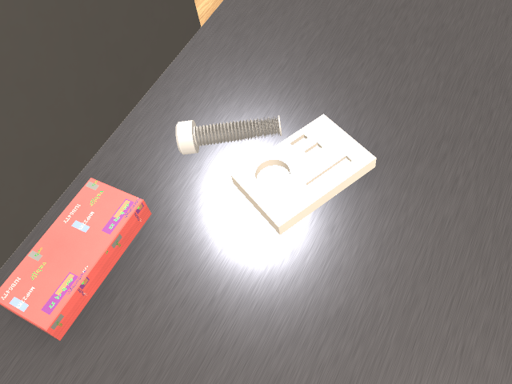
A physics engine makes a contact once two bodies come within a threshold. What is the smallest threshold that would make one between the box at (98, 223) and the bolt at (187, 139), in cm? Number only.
6.2
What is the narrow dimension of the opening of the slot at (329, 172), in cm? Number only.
0.8
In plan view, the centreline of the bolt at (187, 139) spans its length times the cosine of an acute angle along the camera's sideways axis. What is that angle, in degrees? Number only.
3
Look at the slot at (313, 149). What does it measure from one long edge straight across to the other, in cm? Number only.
0.7
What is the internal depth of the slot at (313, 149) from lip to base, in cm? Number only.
0.4
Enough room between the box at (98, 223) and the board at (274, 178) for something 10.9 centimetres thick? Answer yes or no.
no
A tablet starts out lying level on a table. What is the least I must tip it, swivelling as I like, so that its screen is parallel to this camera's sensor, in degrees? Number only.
35
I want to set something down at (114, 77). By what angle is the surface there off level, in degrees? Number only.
90
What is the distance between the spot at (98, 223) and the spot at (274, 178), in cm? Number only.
15.5
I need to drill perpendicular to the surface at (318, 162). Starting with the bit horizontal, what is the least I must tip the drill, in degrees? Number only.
90
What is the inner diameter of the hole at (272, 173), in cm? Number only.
3.1
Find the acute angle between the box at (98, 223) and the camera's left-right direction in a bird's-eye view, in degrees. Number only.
62
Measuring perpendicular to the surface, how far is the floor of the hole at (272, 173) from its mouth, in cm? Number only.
0.8
